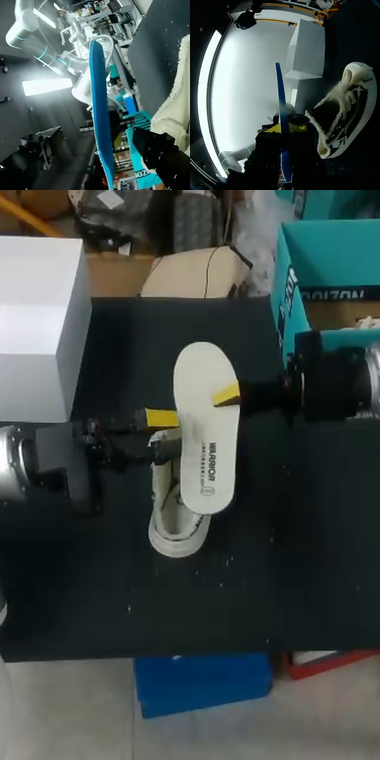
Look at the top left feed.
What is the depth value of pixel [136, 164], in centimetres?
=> 31
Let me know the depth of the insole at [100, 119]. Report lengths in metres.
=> 0.10
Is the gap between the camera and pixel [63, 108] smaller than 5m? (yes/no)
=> yes
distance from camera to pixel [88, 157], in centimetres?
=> 360
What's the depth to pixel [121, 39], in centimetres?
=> 312
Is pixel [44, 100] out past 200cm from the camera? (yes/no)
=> yes
